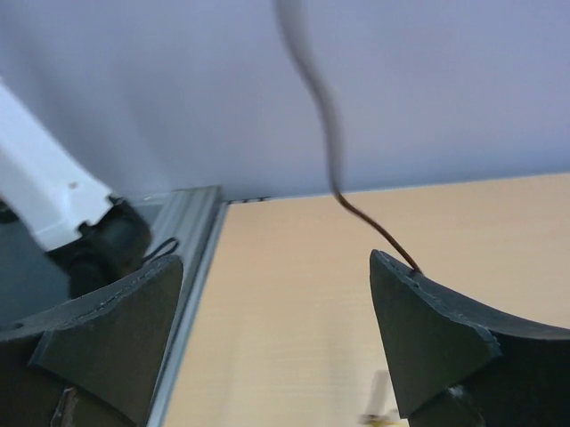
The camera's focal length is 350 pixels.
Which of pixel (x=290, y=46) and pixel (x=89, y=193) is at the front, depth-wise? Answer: pixel (x=89, y=193)
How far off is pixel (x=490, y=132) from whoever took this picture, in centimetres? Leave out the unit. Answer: 55.9
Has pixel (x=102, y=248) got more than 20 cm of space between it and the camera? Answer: yes
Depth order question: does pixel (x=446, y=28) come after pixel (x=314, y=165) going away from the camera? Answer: no
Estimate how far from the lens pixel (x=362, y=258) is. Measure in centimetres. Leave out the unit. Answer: 44.8
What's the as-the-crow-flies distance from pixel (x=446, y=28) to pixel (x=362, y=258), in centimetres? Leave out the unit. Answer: 33.6
